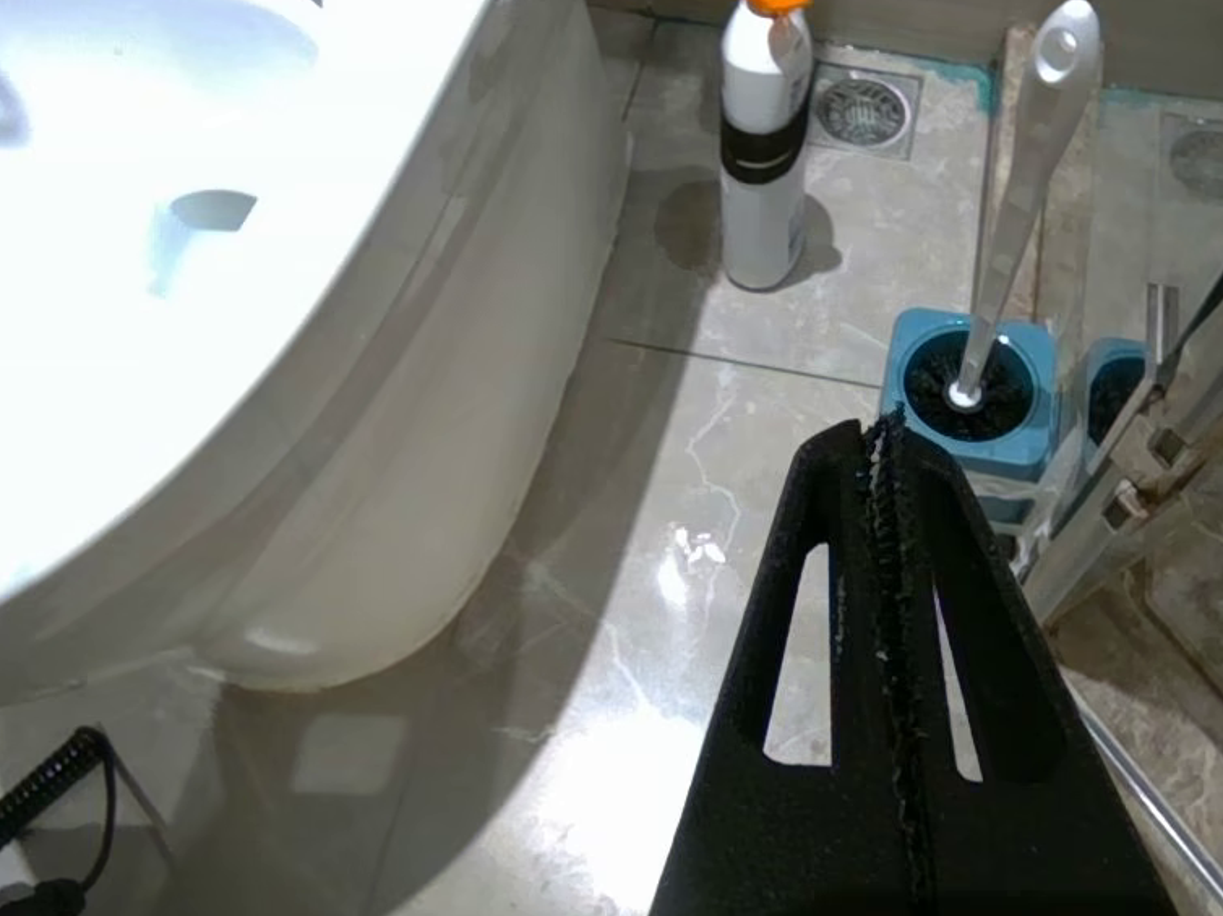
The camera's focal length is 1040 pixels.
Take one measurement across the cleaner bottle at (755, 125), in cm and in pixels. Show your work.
Real size ≈ 5.9 cm
Edge pixels: (722, 125), (806, 127)
Size in pixels = √((806 − 722)² + (127 − 125)²) = 84 px
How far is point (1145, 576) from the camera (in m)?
0.725
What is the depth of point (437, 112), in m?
0.410
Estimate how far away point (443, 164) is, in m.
0.427
